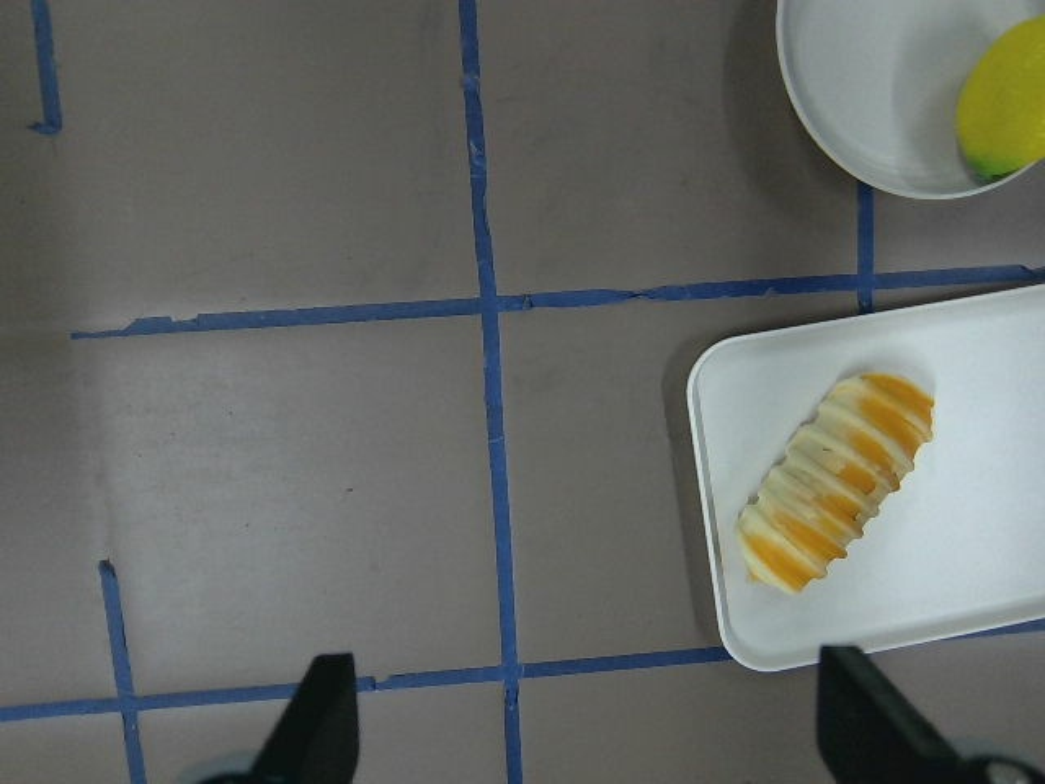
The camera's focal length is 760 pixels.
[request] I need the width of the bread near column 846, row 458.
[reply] 0.064 m.
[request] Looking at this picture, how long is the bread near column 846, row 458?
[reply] 0.147 m.
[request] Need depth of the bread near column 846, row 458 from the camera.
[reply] 0.444 m.
